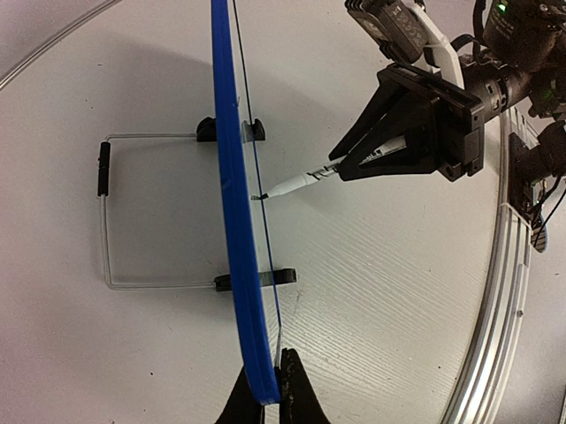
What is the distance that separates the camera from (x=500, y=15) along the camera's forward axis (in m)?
0.140

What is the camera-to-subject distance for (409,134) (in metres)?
0.205

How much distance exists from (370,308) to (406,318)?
1.94 inches

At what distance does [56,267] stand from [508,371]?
0.571m

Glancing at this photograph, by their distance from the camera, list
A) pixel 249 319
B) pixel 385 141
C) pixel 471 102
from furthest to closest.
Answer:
pixel 385 141, pixel 471 102, pixel 249 319

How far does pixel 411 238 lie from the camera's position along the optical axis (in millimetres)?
337

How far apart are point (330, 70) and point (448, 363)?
0.427m

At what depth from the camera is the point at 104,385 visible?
0.204m

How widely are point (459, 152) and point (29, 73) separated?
1.608 feet

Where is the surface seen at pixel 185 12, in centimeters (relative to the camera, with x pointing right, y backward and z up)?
(-13.8, -38.1, 29.6)

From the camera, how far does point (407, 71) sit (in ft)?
0.663

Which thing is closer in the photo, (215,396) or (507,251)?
(215,396)

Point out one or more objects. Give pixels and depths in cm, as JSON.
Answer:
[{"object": "marker", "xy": [305, 179], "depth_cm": 21.3}]

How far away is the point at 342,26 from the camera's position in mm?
459

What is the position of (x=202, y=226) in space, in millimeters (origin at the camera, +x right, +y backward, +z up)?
(-69, -280, -19)

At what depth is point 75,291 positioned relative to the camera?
225 mm

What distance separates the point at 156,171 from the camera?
28.6cm

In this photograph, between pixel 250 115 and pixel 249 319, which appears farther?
pixel 250 115
